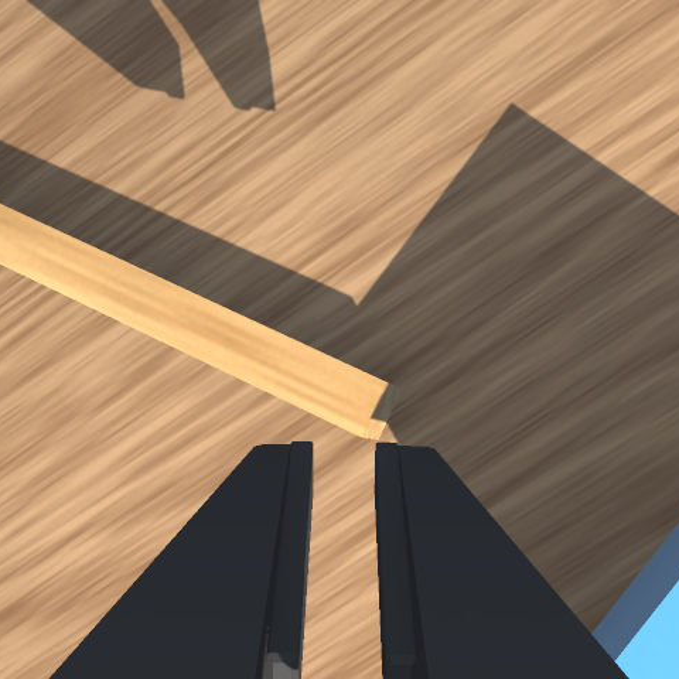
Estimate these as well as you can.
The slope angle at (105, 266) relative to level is 0 deg.
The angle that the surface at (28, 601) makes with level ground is 0 deg.
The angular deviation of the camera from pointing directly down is 15 deg.
